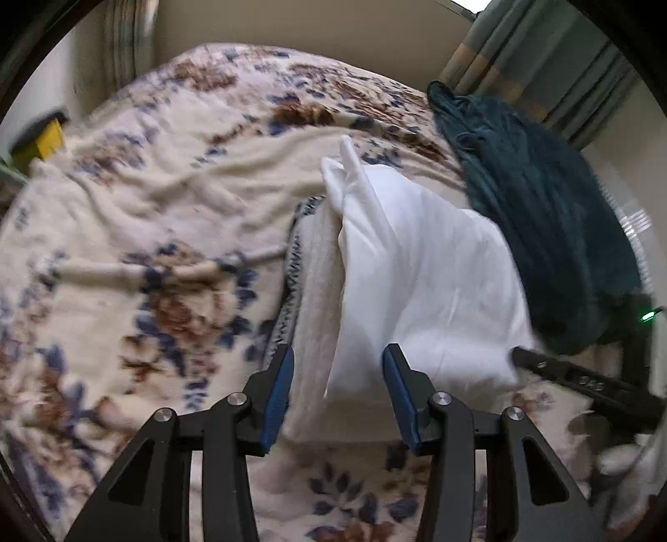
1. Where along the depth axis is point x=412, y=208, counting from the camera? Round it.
0.18 metres.
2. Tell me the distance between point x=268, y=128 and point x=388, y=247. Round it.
0.36 metres.
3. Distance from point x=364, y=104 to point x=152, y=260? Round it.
0.58 metres.
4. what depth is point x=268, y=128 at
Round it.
0.38 metres.
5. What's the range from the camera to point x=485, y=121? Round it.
0.57 metres.
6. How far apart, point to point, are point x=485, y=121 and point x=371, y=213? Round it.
0.74 metres.
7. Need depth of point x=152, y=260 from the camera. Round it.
0.25 metres.
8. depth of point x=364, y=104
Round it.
0.53 metres.
